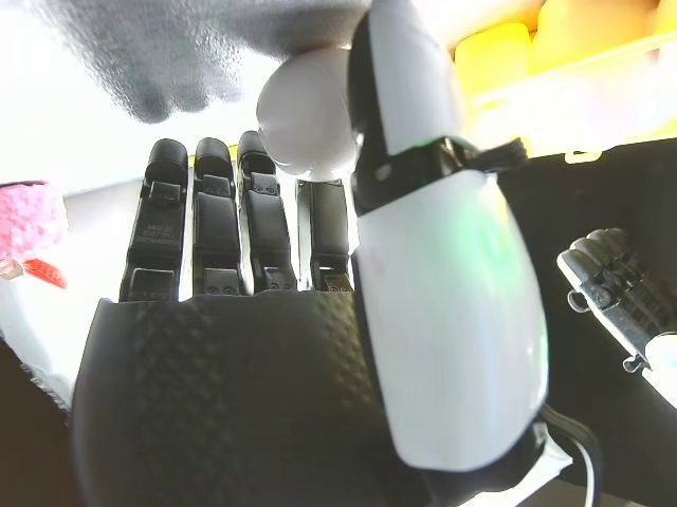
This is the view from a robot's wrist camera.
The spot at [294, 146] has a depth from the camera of 3.9 inches.
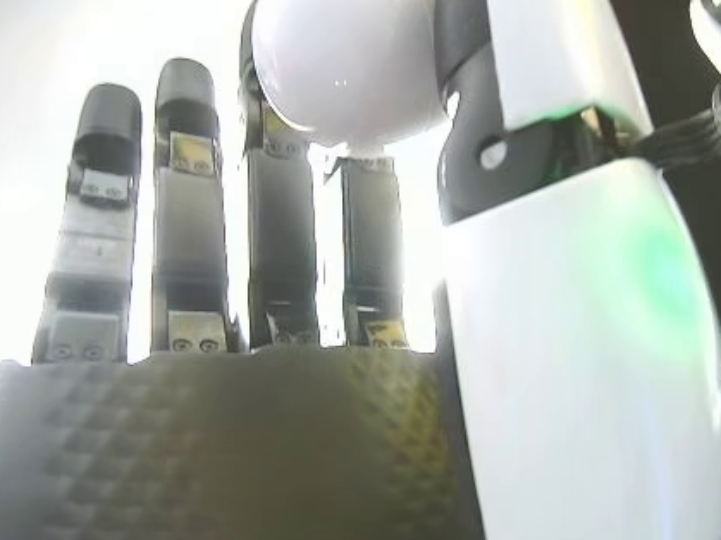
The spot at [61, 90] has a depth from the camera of 13.0 inches.
